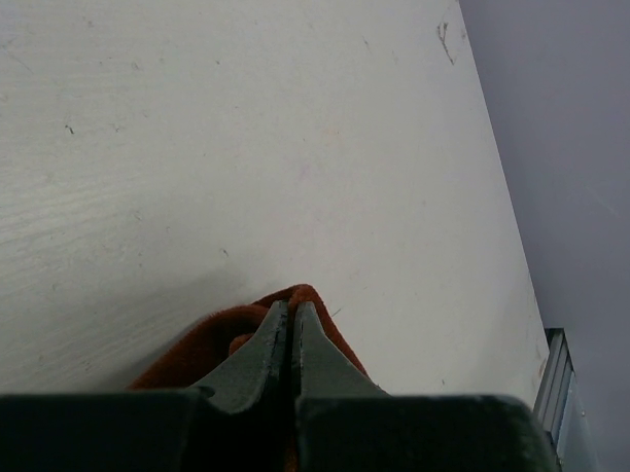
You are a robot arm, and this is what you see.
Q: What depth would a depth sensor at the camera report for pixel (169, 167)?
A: About 16.8 cm.
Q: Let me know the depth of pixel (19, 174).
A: About 12.8 cm.
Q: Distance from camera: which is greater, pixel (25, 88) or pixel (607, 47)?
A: Pixel (607, 47).
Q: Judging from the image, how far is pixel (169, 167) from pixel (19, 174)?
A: About 5.3 cm.
